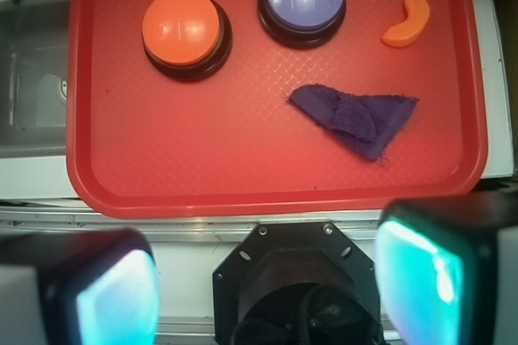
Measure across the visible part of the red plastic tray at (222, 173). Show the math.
Actual span ≈ 39.7 cm
Edge pixels: (68, 70), (480, 70)
Span in pixels = 480 - 68 = 412 px
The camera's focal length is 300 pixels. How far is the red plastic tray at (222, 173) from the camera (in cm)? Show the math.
Distance from the camera = focal length * actual span / span in pixels = 300 * 39.7 / 412 = 28.9 cm
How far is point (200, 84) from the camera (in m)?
0.282
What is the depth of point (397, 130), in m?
0.273
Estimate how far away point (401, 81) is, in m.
0.284
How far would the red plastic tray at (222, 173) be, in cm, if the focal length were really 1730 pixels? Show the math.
Distance from the camera = focal length * actual span / span in pixels = 1730 * 39.7 / 412 = 166.7 cm
